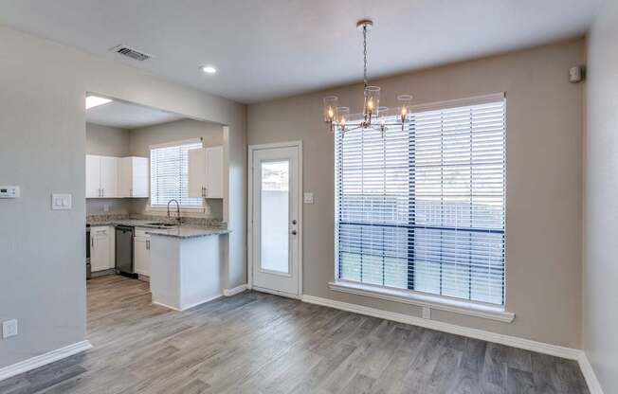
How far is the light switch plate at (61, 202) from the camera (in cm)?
289.6
